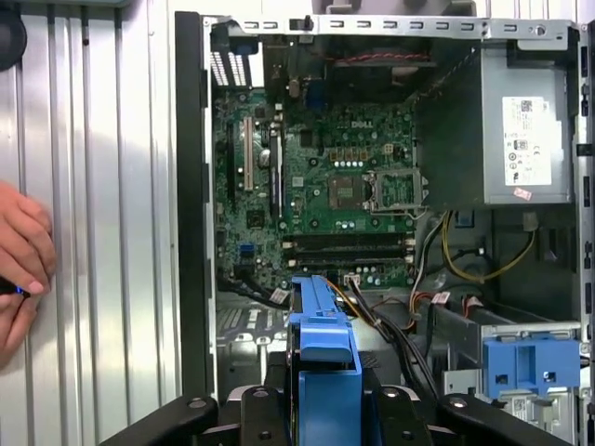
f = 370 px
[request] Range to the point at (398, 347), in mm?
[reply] Approximately 385 millimeters
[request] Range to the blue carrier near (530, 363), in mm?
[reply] Approximately 313 millimeters
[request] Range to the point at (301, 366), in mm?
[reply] Approximately 131 millimeters
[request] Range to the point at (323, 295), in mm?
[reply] Approximately 196 millimeters
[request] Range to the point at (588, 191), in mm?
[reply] Approximately 314 millimeters
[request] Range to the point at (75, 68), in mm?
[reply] Approximately 455 millimeters
